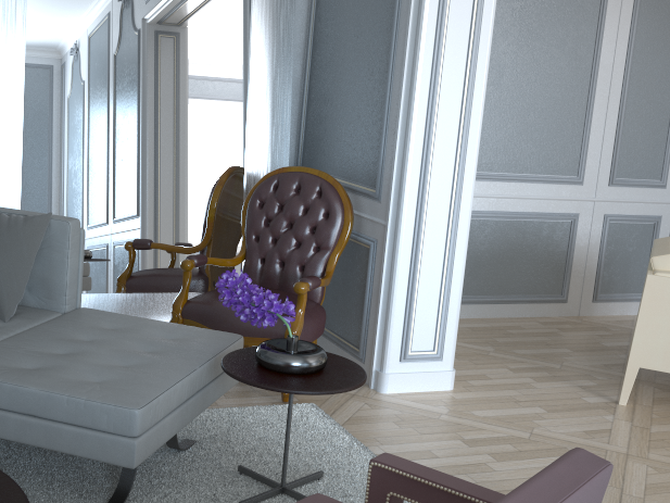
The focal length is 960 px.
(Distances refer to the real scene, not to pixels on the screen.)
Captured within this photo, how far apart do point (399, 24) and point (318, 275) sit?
104cm

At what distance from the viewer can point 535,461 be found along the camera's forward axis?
3.33 m

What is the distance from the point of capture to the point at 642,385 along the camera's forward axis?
14.3 feet

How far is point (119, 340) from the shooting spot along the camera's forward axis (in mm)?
2901

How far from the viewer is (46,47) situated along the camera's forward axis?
3874 mm

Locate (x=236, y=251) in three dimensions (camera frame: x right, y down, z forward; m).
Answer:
(-0.45, 0.00, 4.33)

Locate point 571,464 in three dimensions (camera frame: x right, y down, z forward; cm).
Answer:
(38, 34, 162)

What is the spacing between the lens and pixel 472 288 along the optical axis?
520 cm

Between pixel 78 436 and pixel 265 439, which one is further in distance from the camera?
pixel 265 439

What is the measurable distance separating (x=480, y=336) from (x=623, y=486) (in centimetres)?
173

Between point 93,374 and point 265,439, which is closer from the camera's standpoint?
point 93,374

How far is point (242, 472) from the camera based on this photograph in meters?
2.90

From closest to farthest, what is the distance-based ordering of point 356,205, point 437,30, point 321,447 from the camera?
point 321,447, point 437,30, point 356,205

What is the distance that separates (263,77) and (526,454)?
199cm

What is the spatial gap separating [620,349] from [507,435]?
160 centimetres

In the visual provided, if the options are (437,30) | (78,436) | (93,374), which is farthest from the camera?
(437,30)

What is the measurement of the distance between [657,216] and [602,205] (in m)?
0.40

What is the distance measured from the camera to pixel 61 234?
310 cm

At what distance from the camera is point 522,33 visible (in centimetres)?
501

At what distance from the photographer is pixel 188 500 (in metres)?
2.70

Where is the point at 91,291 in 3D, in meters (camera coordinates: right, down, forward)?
(-1.04, 0.17, 4.05)

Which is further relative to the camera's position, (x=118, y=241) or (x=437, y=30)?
(x=118, y=241)

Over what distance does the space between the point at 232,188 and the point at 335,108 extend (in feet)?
1.90
